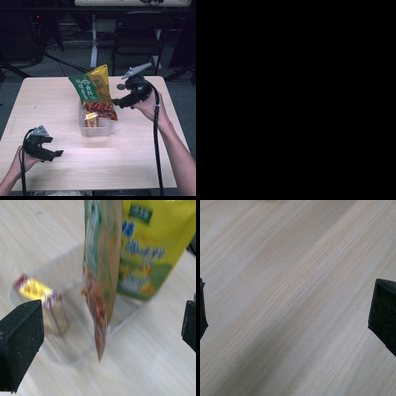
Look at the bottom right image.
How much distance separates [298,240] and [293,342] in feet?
0.290

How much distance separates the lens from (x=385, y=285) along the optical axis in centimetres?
9.5

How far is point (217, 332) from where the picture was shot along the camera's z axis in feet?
0.478

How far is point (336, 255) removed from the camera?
0.194 metres

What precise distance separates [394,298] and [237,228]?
0.454 ft

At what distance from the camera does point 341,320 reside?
6.86 inches

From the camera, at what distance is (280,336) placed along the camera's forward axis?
15.7 centimetres

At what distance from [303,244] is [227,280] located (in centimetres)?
7.3

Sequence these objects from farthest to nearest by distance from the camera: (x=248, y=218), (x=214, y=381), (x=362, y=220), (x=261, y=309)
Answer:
(x=362, y=220)
(x=248, y=218)
(x=261, y=309)
(x=214, y=381)

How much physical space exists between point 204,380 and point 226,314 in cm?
4.6

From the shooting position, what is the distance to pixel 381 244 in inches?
8.33

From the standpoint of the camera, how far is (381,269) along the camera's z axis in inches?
7.93

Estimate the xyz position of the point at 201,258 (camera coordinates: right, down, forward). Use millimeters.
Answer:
(-75, -31, 160)

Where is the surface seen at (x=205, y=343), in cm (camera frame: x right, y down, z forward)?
(-6.3, 3.1, 14.1)

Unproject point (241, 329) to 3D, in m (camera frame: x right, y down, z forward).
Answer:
(-0.041, 0.023, 0.151)

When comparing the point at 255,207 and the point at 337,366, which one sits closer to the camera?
the point at 337,366

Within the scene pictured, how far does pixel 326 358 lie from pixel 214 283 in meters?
0.100

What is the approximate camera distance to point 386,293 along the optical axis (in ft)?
0.308

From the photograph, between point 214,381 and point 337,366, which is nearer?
point 214,381

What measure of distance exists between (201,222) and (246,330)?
0.099 metres

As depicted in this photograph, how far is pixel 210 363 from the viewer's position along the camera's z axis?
0.453 feet

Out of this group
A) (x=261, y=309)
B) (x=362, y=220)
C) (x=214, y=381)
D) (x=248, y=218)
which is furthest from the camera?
(x=362, y=220)

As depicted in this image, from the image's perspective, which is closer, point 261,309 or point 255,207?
point 261,309
